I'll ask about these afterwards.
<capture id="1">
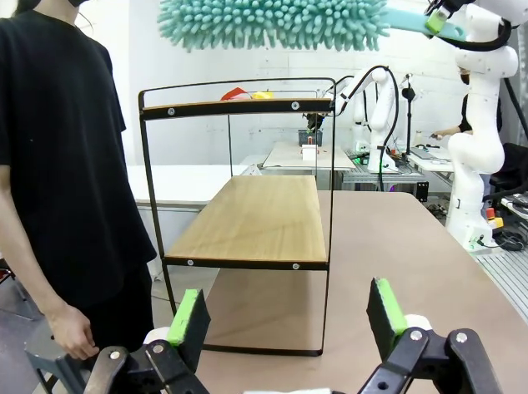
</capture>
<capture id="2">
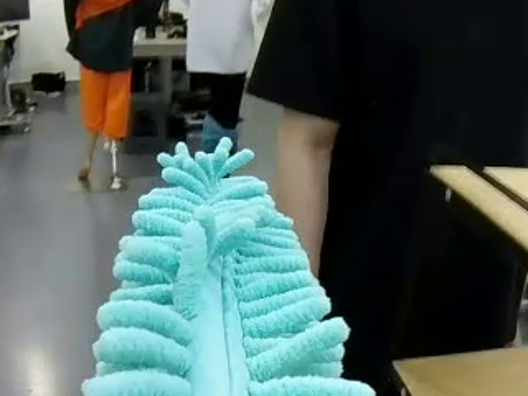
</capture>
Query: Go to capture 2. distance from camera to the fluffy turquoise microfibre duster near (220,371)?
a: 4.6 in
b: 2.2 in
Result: a: 4.6 in
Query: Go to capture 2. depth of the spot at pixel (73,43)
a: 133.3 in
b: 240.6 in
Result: a: 133.3 in
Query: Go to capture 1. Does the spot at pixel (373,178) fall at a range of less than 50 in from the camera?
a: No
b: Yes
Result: a: No
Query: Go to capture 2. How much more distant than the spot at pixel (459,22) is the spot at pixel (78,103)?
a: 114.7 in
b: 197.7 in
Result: b: 197.7 in
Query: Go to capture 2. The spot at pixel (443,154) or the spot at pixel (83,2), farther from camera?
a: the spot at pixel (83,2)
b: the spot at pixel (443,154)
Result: a: the spot at pixel (83,2)
